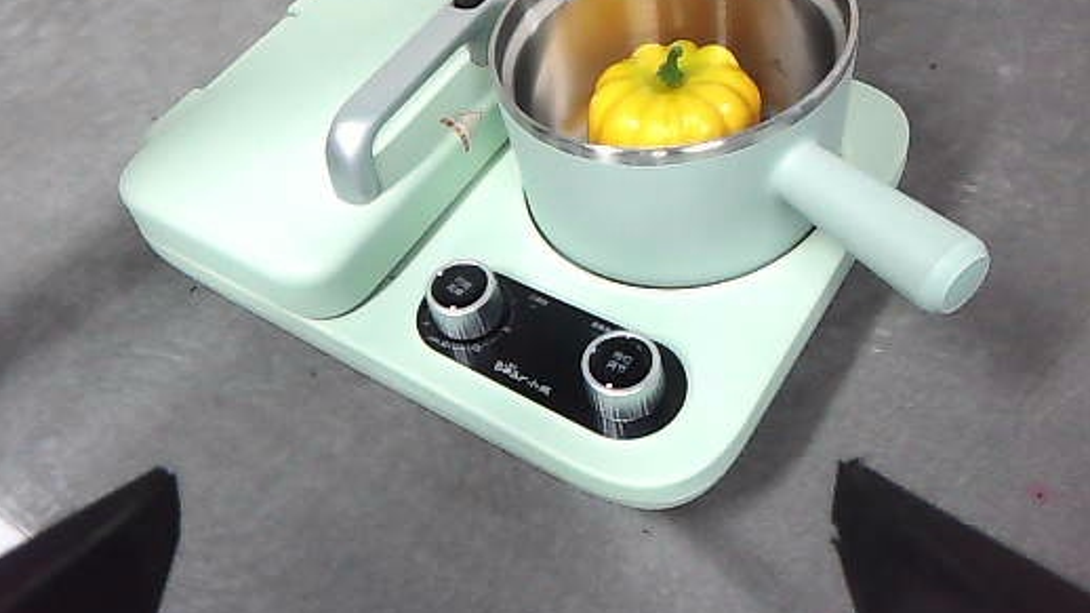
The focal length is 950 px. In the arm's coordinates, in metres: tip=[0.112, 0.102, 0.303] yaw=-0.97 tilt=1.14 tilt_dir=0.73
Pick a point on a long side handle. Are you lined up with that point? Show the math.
Long side handle: at (468, 17)
Spot straight below the gripper: below the image
Error right in the image ~ -0.057 m
Error up in the image ~ 0.349 m
Image right, in the arm's axes = (cos(yaw), sin(yaw)) = (cos(-0.97), sin(-0.97)) = (0.565, -0.825)
Image up, in the arm's axes = (-sin(yaw), cos(yaw)) = (0.825, 0.565)
Move = error right * image right + error up * image up = -0.057 * (0.565, -0.825) + 0.349 * (0.825, 0.565) = (0.256, 0.244) m
New position = tip + move = (0.112, 0.102) + (0.256, 0.244) = (0.368, 0.346) m
Distance to move = sqrt(0.256**2 + 0.244**2) = 0.354 m
Lined up (within 0.02 m)? 0.354 >= 0.02, so no
